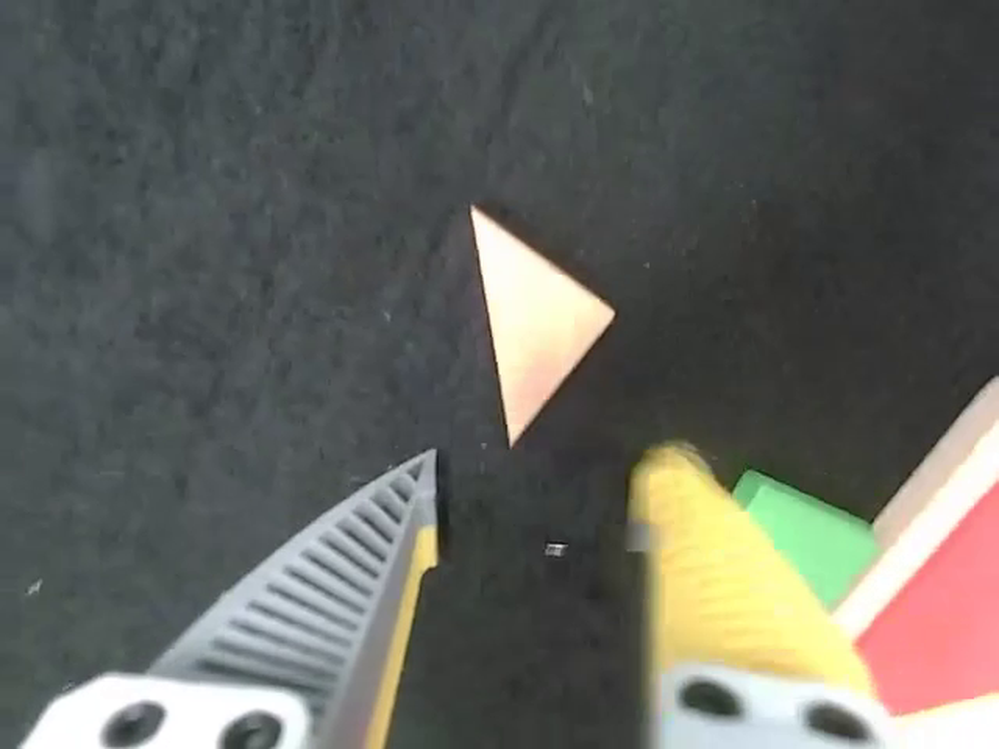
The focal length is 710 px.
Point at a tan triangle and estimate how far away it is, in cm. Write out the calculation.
Position in the image: (547, 320)
Opposite edges: (491, 326), (609, 306)
Size in the image = √((609 - 491)² + (326 - 306)²) = 120 px
True size ≈ 2.4 cm
Distance = focal length × true size / size in the image = 710 × 2.4 / 120 = 14.2 cm
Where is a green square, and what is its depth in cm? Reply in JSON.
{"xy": [831, 545], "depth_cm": 15.6}
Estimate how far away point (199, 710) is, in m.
0.070
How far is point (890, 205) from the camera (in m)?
0.143
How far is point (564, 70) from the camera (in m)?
0.134
